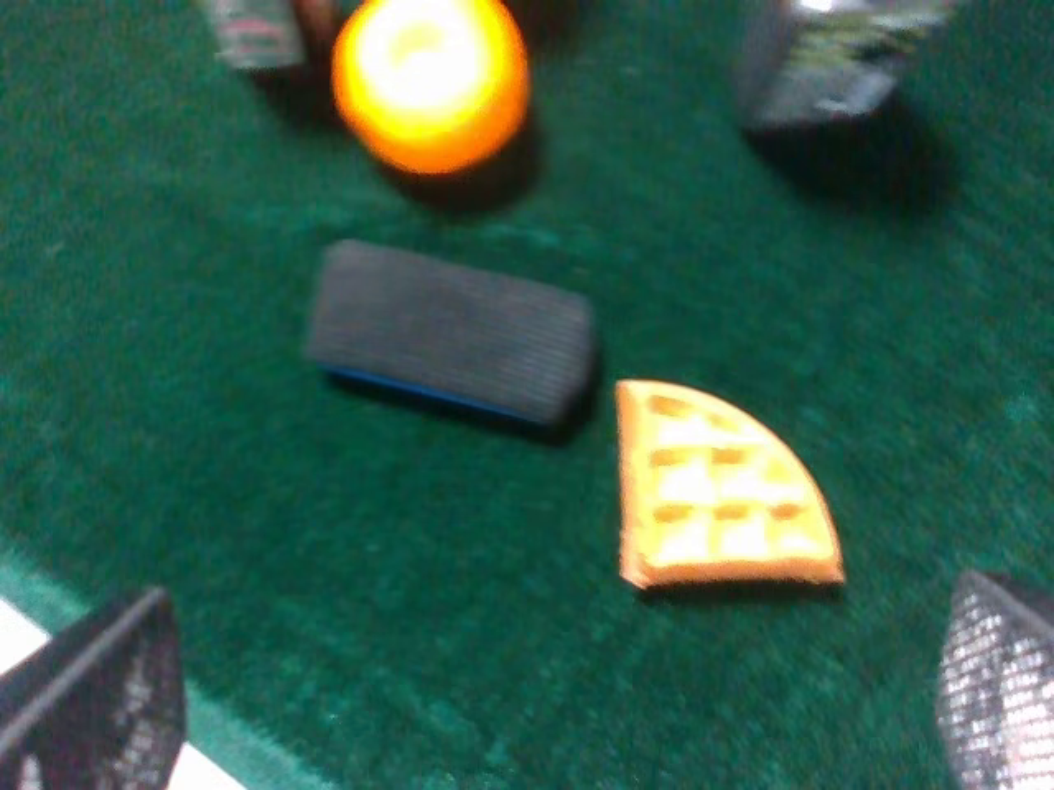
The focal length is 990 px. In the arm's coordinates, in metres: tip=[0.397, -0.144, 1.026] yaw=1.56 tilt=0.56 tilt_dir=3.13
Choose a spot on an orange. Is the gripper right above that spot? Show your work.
Orange: at (430, 73)
Spot straight below the gripper: (533, 594)
Gap right in the image ≈ -0.040 m
Gap up in the image ≈ 0.209 m
Image right, in the arm's axes = (cos(yaw), sin(yaw)) = (cos(1.56), sin(1.56)) = (0.011, 1.000)
Image up, in the arm's axes = (-sin(yaw), cos(yaw)) = (-1.000, 0.011)
Move = gap right * image right + gap up * image up = -0.040 * (0.011, 1.000) + 0.209 * (-1.000, 0.011) = (-0.209, -0.038) m
Goal = tip + move = (0.397, -0.144) + (-0.209, -0.038) = (0.188, -0.182) m
Length of the move = sqrt((-0.209)^2 + (-0.038)^2) = 0.212 m
Lined up (within 0.02 m)? 0.212 >= 0.02, so no
